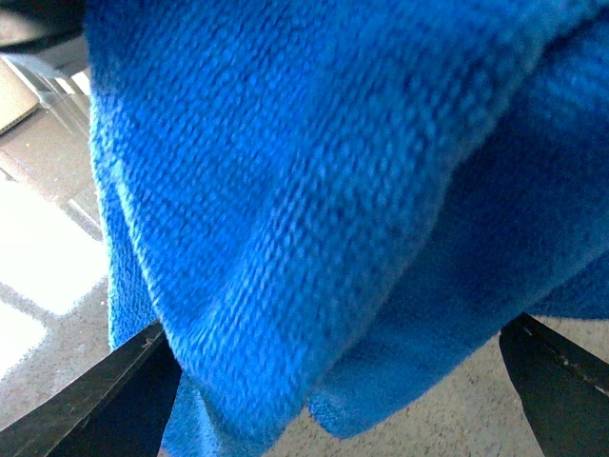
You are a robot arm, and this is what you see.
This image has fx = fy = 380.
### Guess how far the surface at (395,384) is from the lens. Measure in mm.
98

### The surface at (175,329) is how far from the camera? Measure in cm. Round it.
8

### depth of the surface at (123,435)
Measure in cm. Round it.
7

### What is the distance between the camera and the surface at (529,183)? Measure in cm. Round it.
6

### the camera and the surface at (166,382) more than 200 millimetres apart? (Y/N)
N

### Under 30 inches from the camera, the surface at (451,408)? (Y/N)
Y

